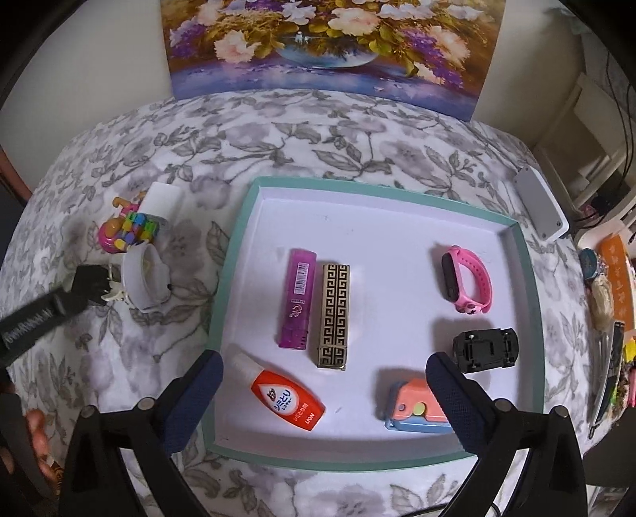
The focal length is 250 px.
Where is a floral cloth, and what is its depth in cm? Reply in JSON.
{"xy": [246, 126], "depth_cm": 26.7}
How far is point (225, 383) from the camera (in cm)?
16.8
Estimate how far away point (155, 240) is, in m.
0.213
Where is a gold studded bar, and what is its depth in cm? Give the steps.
Location: (334, 316)
Edge pixels: (331, 368), (337, 264)
Span in the image = √((337 - 331)² + (368 - 264)²) = 104 px
Real span ≈ 7.8 cm
Distance from the camera = focal length × real span / span in the image = 250 × 7.8 / 104 = 18.8 cm
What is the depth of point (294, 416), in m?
0.145
